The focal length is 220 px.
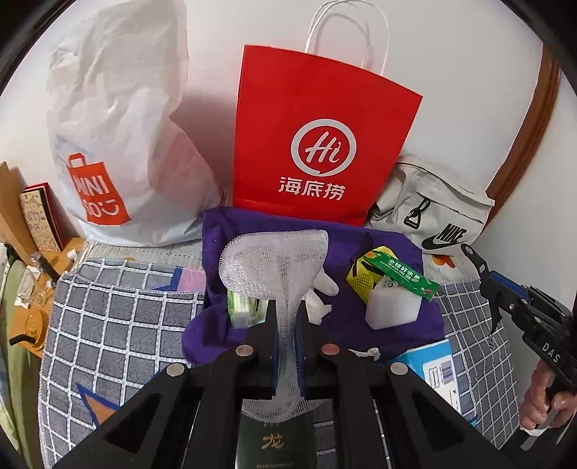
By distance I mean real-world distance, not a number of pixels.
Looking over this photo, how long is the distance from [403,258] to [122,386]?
0.462m

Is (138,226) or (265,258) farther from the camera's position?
(138,226)

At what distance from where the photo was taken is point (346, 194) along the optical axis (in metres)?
0.322

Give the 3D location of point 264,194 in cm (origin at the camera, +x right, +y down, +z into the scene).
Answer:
(-3.0, -8.3, 31.9)

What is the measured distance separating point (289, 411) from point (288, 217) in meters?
0.281

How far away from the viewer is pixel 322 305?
26.6cm

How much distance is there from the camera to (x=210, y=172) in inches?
11.49

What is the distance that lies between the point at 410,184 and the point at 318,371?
365 mm

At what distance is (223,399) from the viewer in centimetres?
5.3

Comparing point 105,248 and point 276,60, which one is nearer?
point 276,60

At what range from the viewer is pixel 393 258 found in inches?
12.73

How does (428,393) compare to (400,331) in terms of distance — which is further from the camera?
(400,331)

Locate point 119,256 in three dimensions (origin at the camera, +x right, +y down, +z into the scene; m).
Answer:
(-0.251, 0.008, 0.269)

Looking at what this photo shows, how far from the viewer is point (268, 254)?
0.441 feet

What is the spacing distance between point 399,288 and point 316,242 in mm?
194

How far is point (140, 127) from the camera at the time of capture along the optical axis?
0.146m

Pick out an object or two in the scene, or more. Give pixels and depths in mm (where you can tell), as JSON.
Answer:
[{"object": "purple cloth", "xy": [396, 340], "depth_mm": 260}, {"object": "checked cover", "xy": [119, 324], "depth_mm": 216}, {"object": "dark green box", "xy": [275, 442]}, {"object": "red paper bag", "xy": [317, 144], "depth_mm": 255}]

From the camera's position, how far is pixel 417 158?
0.306m
